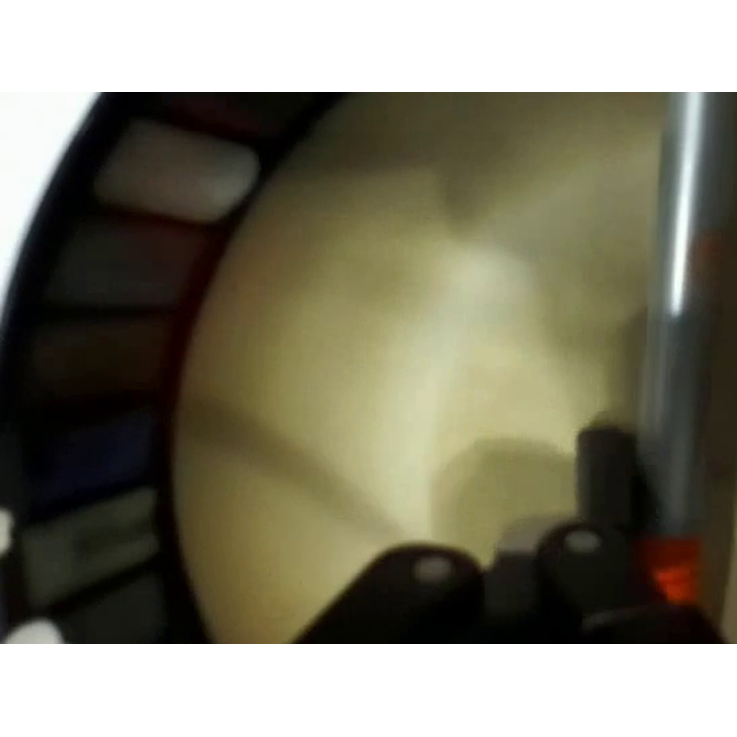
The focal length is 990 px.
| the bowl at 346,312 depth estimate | 16.7 cm. |
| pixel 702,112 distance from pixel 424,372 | 6.2 cm. |
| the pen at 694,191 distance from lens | 14.2 cm. |
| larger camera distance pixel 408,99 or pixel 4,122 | Pixel 4,122. |
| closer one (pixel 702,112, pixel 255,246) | Pixel 702,112. |
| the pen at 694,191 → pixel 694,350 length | 2.5 cm. |
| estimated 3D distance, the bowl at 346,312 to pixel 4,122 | 6.5 cm. |
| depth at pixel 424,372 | 16.9 cm. |
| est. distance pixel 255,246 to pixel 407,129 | 3.1 cm. |
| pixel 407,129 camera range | 15.3 cm. |
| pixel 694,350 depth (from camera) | 14.8 cm. |
